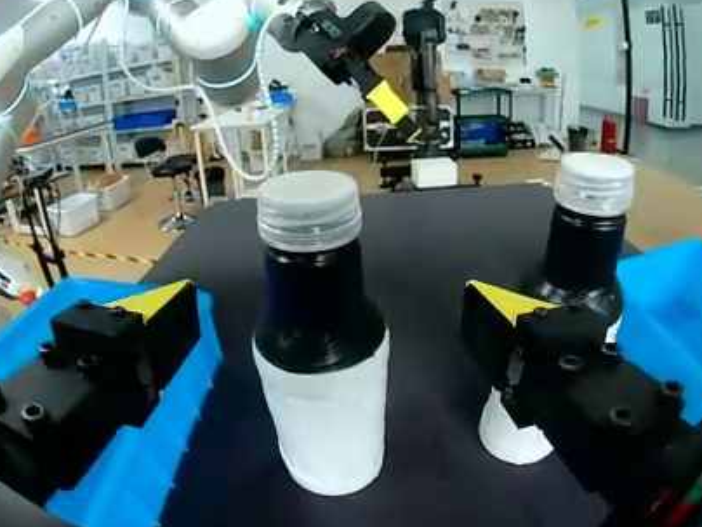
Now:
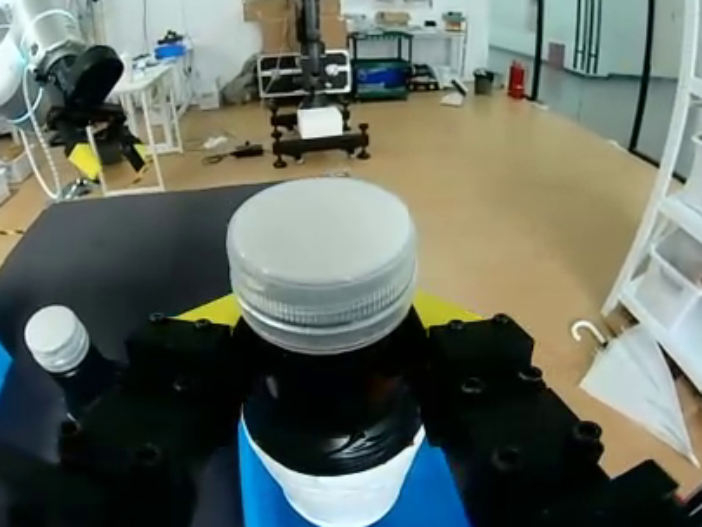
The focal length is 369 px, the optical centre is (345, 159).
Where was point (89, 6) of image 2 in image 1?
hidden
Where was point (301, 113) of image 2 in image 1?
[416, 163]
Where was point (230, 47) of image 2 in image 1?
[332, 101]
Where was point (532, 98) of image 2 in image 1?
[624, 151]
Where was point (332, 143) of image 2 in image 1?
[447, 192]
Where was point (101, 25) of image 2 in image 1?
hidden
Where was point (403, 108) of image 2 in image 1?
[504, 164]
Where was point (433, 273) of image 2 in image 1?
hidden
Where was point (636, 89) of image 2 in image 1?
out of view
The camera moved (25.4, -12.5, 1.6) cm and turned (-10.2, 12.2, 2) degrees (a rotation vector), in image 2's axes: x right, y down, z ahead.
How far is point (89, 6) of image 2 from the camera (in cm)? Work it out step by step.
In image 1: hidden, so can't triangulate
Depth by eye ≈ 322.1 cm
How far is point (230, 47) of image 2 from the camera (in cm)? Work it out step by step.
In image 1: (332, 101)
Lens distortion: too large to triangulate
Depth by eye ≈ 401.7 cm
